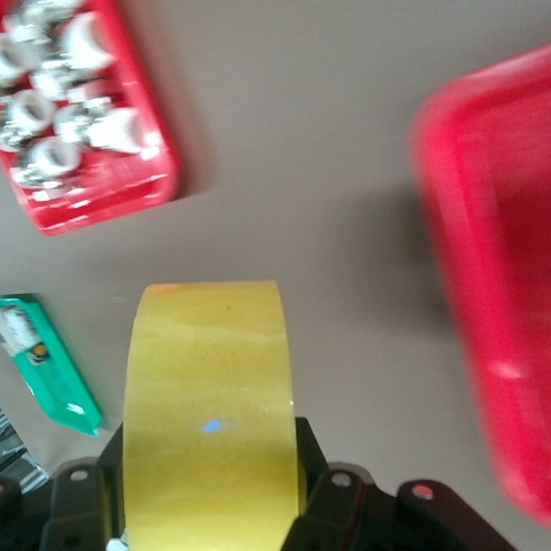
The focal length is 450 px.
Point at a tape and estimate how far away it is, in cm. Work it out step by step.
Position in the image: (210, 484)
Opposite edges: (124, 416), (293, 416)
Size in pixels = 293 − 124 = 169 px
Actual size ≈ 5.0 cm
Distance = focal length × actual size ÷ size in pixels = 450 × 5.0 ÷ 169 = 13.3 cm
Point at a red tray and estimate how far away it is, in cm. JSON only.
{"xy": [514, 142], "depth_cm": 25.6}
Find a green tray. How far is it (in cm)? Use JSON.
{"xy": [55, 383], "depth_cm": 99.9}
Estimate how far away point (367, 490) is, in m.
0.11
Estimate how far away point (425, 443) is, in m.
0.41
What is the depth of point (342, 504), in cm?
10.4
